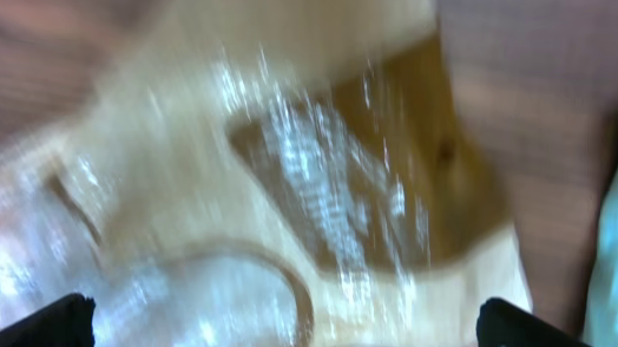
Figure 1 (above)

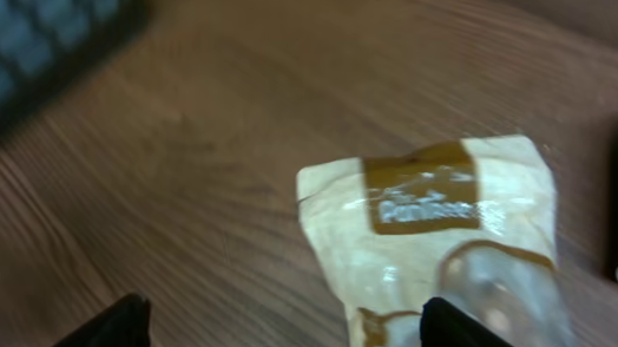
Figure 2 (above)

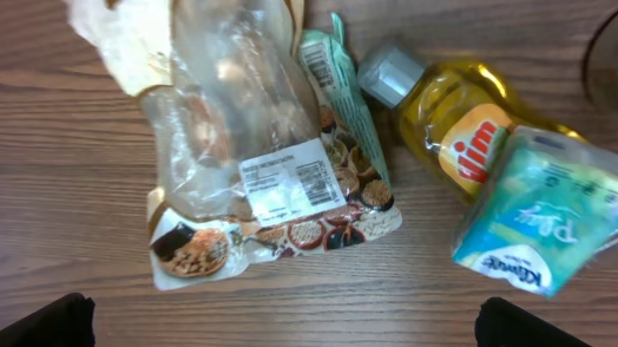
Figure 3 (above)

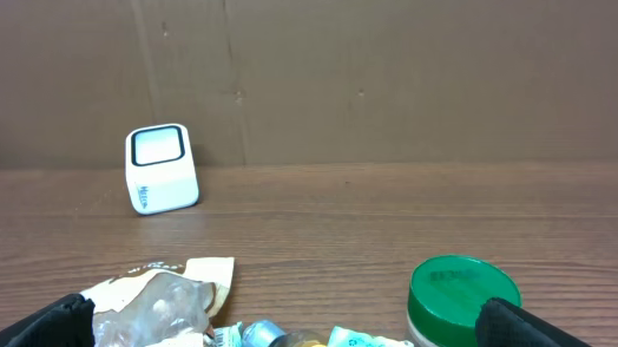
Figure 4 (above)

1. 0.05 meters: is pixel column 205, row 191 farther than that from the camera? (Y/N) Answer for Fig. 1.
Y
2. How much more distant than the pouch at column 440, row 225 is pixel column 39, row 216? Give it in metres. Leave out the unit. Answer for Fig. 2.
0.04
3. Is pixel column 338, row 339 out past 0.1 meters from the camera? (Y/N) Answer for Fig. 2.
Y
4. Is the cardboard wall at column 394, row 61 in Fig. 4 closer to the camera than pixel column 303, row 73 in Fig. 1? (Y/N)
N
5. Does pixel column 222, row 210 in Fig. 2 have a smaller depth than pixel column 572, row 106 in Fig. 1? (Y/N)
N
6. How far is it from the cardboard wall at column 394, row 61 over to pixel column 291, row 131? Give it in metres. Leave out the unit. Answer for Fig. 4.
0.19
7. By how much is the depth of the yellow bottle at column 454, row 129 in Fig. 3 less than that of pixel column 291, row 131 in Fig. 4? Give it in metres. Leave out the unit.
0.43
